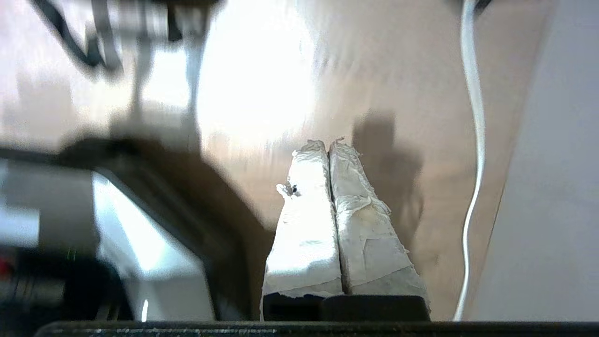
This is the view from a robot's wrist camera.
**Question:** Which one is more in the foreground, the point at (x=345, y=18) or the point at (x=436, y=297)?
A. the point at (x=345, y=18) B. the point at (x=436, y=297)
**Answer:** A

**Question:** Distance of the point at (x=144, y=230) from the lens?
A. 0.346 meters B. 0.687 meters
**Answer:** A

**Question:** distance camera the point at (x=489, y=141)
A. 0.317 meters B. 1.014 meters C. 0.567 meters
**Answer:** C

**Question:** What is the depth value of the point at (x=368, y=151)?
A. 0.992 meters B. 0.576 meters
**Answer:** B

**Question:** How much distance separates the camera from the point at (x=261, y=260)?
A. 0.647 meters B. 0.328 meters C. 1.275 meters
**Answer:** A

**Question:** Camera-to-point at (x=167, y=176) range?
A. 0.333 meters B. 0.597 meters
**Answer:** B

